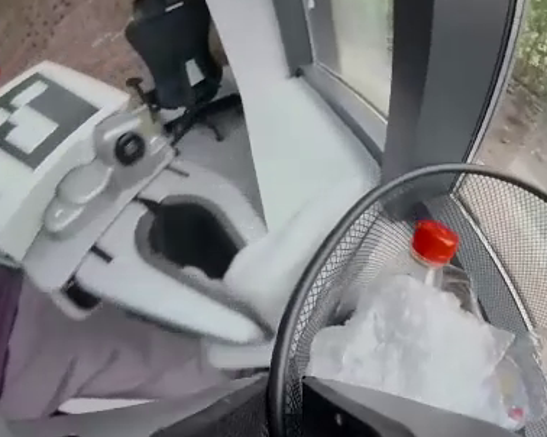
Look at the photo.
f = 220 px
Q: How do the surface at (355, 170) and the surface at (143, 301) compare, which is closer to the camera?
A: The surface at (143, 301).
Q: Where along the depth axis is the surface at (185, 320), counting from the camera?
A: 87 mm.
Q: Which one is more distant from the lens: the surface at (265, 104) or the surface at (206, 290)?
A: The surface at (265, 104).
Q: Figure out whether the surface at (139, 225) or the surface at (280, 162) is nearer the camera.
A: The surface at (139, 225).
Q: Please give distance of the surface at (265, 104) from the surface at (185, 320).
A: 851 mm.
